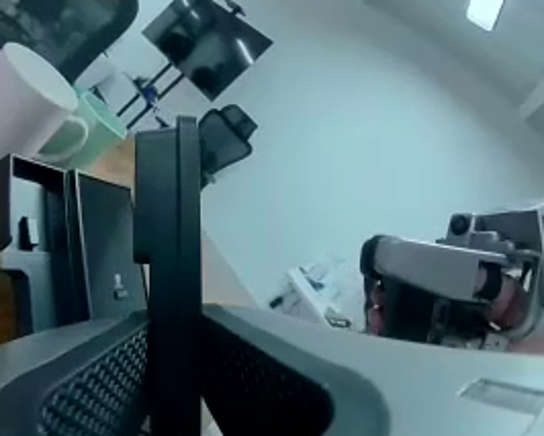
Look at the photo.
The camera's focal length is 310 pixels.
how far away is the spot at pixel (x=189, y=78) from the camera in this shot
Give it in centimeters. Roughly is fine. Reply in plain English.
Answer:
The spot at pixel (x=189, y=78) lies at roughly 220cm from the camera.
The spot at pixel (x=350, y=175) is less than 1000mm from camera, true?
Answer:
no
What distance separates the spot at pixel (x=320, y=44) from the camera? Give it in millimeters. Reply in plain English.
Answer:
The spot at pixel (x=320, y=44) appears at a camera distance of 2409mm.
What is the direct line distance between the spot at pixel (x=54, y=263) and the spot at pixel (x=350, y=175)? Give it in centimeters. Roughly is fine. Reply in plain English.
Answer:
The segment joining the spot at pixel (x=54, y=263) and the spot at pixel (x=350, y=175) has a length of 230cm.
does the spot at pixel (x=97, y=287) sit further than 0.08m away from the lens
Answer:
yes
